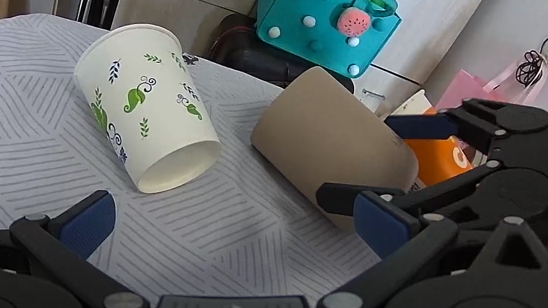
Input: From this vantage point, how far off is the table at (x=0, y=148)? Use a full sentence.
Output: Along the camera's viewing axis, the table at (x=0, y=148) is 18.3 cm out.
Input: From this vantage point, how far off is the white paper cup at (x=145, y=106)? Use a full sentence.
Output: Along the camera's viewing axis, the white paper cup at (x=145, y=106) is 19.1 cm out.
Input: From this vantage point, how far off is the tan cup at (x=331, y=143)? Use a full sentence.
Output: Along the camera's viewing axis, the tan cup at (x=331, y=143) is 23.1 cm out.
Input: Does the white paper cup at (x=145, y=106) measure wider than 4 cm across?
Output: Yes
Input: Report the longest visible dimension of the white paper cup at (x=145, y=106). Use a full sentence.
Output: In the real world, the longest dimension of the white paper cup at (x=145, y=106) is about 10.1 cm.
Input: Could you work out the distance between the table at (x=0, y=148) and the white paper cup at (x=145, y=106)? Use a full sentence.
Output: The distance separating the table at (x=0, y=148) and the white paper cup at (x=145, y=106) is roughly 9.1 cm.
